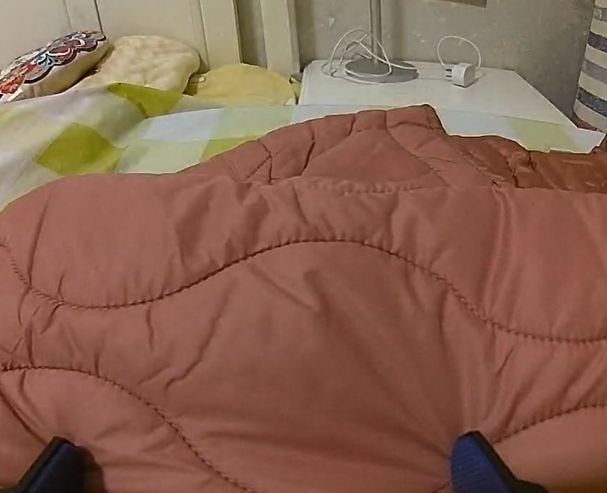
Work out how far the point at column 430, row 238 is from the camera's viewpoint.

13.4 cm

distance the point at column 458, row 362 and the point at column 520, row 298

2.7 cm

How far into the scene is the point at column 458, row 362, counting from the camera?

11.3 cm

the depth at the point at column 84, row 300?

12.1 cm

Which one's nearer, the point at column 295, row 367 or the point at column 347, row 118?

the point at column 295, row 367

